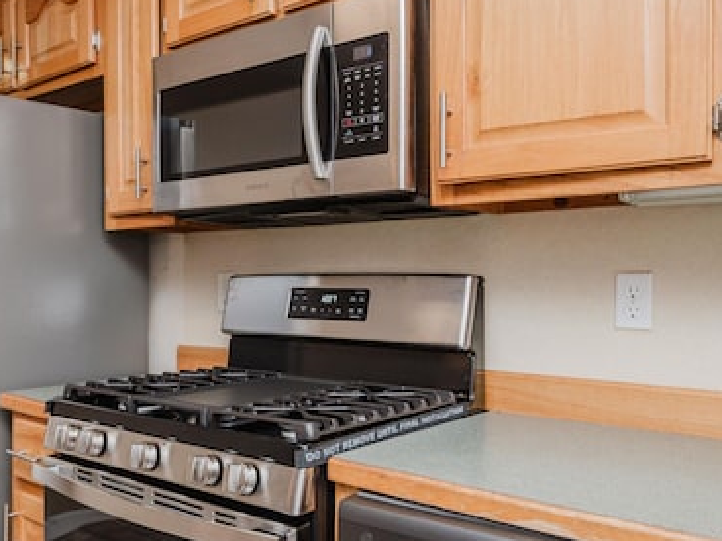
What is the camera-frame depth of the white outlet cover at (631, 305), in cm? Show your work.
Edge pixels: (633, 272), (633, 330)
Physical span across the line of sight ~ 12.1 cm
Span in the image = 330 - 272 = 58 px
Focal length ~ 760 px
Distance = focal length * physical span / span in the image = 760 * 12.1 / 58 = 158.6 cm
